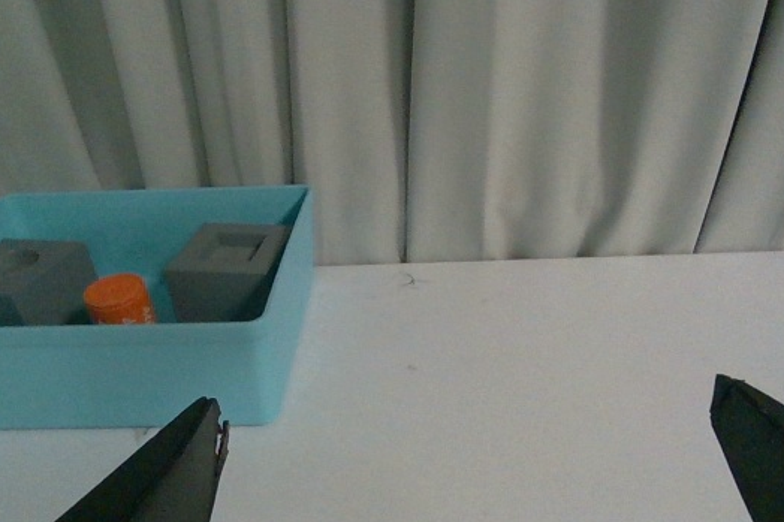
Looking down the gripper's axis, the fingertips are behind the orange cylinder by 30.8 cm.
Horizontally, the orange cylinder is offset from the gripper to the left.
